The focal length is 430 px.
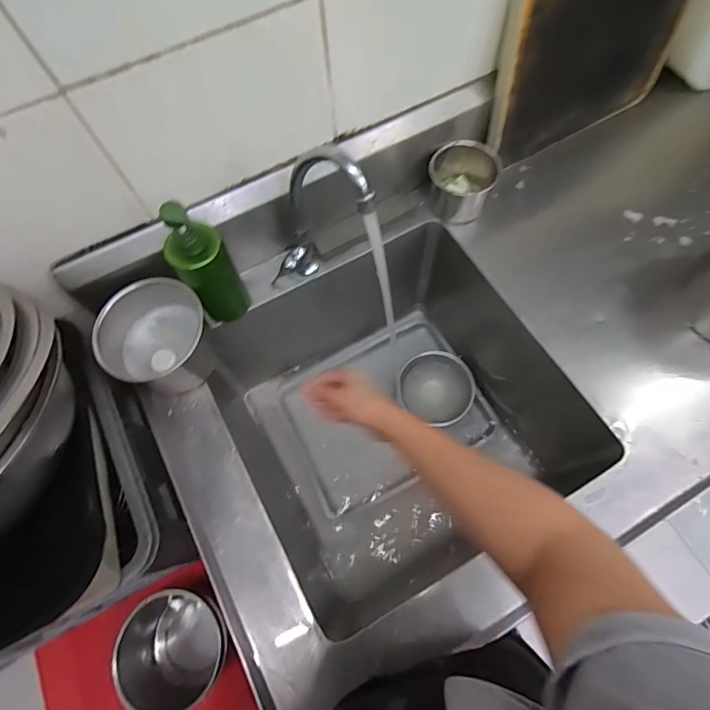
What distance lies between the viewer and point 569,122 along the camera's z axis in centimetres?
81.5

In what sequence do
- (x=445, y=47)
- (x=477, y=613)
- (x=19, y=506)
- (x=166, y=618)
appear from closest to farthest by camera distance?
(x=19, y=506), (x=477, y=613), (x=445, y=47), (x=166, y=618)

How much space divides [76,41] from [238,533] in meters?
0.606

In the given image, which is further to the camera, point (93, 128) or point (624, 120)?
point (624, 120)

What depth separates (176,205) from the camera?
0.537m

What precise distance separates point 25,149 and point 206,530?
1.706 ft

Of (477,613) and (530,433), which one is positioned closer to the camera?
(477,613)

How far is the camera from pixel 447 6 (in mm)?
654

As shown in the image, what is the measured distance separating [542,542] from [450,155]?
64.6 centimetres

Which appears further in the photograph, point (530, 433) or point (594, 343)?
point (530, 433)

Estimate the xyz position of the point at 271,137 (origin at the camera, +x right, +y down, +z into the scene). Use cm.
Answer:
(-12.0, -31.1, 60.8)

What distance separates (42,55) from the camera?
41.1 centimetres

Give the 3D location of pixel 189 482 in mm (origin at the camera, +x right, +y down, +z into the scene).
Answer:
(-242, 187, 624)

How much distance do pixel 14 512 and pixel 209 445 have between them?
0.239m

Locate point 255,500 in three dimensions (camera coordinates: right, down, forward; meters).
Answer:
(-0.147, 0.215, 0.630)

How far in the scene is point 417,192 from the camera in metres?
0.794

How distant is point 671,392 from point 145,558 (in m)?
0.817

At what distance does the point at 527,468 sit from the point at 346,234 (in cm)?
63.4

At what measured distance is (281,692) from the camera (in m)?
0.544

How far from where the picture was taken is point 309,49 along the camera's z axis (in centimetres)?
52.2

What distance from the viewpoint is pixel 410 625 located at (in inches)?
22.55

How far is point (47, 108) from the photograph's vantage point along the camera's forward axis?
1.464 ft

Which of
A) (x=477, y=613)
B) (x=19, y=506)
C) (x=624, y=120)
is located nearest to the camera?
(x=19, y=506)
